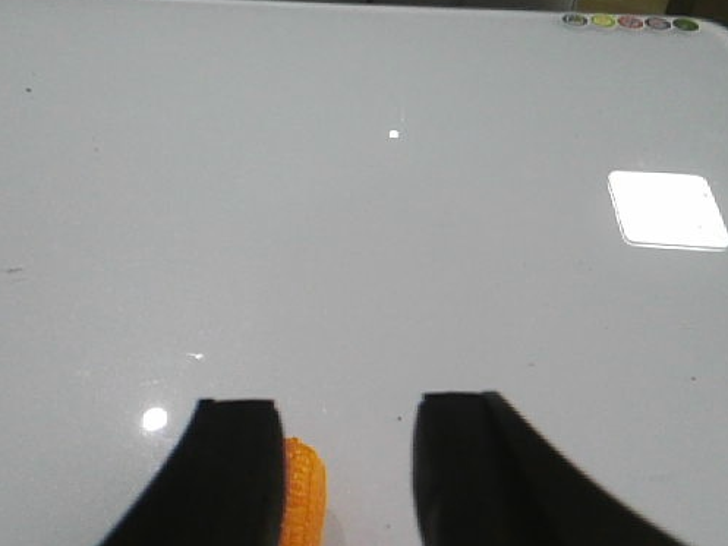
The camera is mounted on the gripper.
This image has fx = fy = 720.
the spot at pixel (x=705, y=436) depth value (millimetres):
434
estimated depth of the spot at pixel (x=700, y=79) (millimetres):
693
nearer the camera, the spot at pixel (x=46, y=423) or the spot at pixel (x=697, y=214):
spot at pixel (x=46, y=423)
